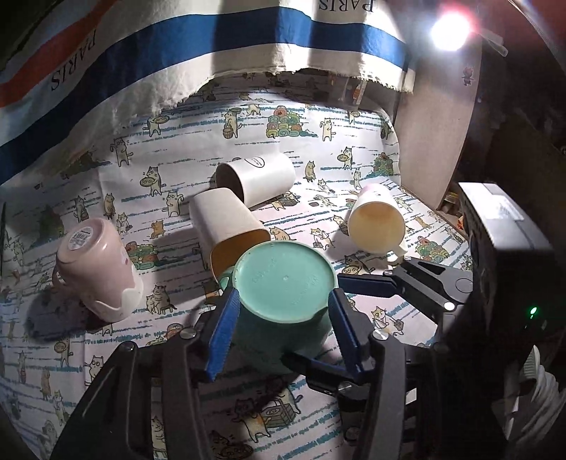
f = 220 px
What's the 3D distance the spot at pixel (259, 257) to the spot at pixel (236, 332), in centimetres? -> 5.6
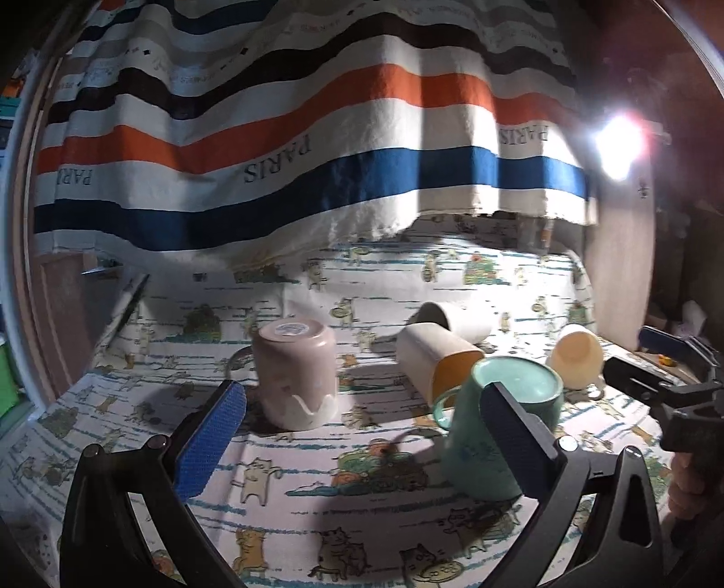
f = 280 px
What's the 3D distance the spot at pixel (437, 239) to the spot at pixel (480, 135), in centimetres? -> 23.7
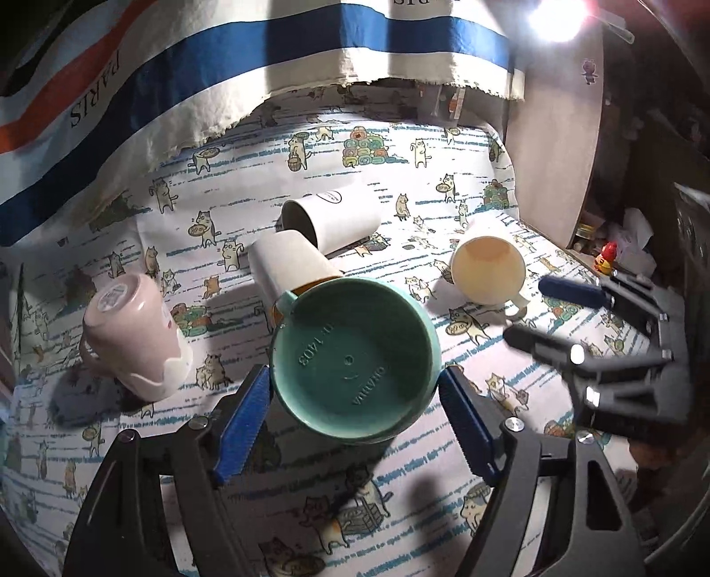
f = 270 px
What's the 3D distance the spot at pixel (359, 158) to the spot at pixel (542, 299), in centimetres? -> 31.8
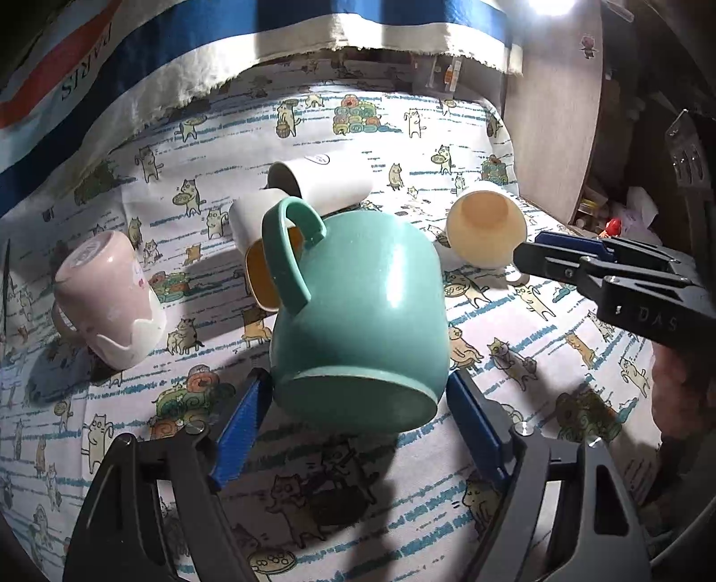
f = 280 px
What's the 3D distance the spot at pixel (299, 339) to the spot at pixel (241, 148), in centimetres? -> 32.0
